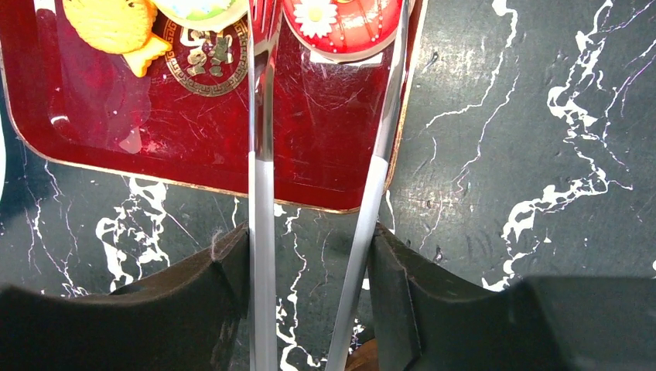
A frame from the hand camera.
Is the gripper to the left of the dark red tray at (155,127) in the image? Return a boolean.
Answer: False
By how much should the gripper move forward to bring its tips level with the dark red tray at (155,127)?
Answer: 8.9 cm.
